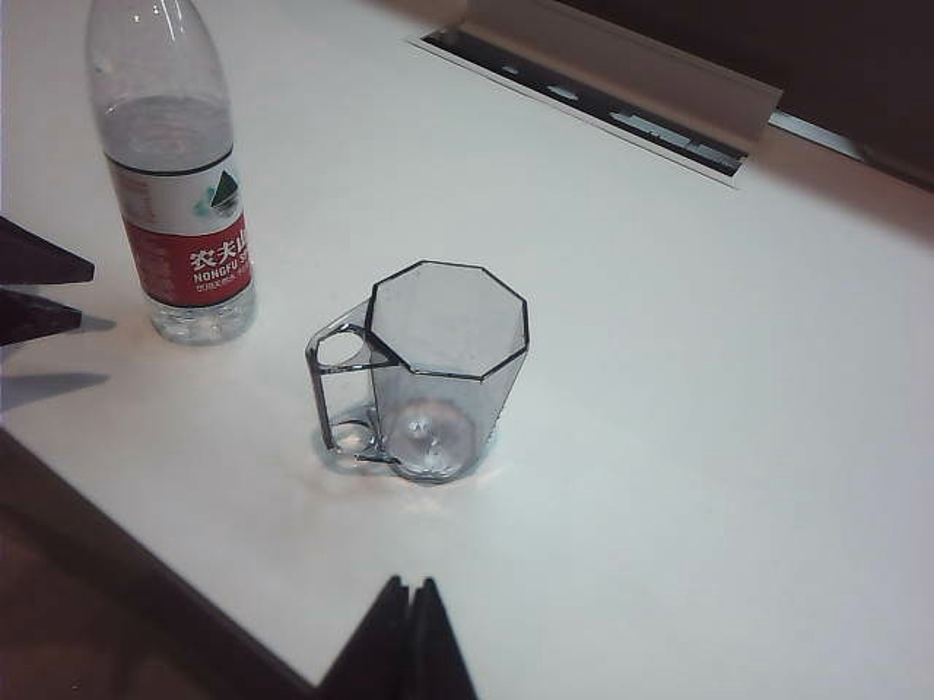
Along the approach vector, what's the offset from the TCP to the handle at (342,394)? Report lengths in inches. 10.5
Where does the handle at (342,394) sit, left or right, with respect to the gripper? left
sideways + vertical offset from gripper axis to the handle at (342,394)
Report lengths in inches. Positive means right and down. -3.1, 6.1
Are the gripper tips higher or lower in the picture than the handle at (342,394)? lower
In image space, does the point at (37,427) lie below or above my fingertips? above
